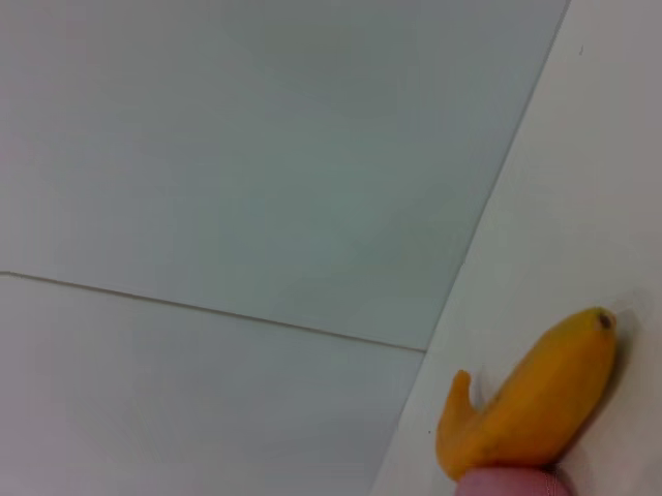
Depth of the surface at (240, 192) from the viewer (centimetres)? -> 50.0 centimetres
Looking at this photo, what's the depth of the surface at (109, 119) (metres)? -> 0.468 metres
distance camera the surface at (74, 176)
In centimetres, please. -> 49.5 centimetres
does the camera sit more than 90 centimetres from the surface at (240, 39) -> No
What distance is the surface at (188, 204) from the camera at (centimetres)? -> 50.7 centimetres
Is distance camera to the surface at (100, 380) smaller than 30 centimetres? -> No
